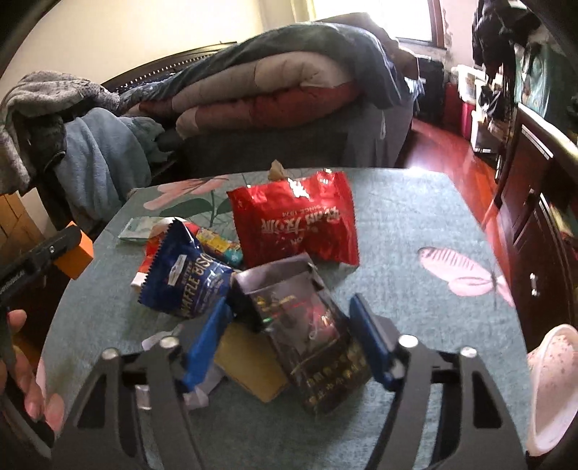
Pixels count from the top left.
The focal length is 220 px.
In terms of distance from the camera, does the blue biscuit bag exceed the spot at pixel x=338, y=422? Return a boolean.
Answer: True
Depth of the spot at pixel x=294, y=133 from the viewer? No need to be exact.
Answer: 17 inches.
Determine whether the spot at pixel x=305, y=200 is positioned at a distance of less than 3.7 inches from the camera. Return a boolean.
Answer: False
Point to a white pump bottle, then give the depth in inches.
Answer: I can't answer that: there isn't a white pump bottle in the photo.
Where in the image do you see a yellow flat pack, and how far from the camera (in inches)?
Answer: x=249, y=365, 4 inches
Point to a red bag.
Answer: x=294, y=222
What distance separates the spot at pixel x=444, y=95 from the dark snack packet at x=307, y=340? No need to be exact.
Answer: 108 inches.
